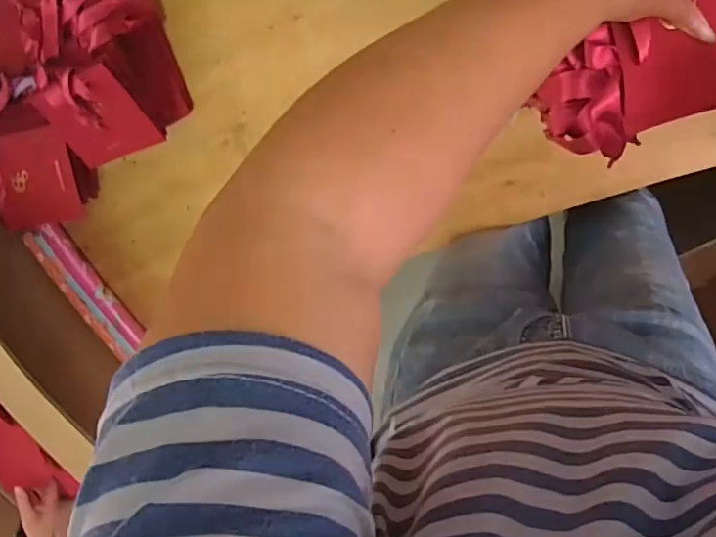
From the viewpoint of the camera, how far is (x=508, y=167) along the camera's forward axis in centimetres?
66.9

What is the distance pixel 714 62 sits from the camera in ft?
1.129

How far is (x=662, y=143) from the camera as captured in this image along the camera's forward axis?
61.1 cm

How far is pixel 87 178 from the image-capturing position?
81.3 cm

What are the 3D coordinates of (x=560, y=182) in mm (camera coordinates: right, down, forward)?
(229, -101, 659)

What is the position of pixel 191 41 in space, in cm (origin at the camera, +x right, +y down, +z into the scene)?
(-22.3, -27.2, 69.3)

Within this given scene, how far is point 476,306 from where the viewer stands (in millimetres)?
583

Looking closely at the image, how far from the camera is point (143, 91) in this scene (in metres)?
0.658

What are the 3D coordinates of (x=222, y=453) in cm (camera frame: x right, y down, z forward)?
(-3.9, 4.8, 15.6)

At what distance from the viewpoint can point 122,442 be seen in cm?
16.5

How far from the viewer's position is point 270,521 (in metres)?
0.147

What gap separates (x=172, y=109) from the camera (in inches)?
27.52
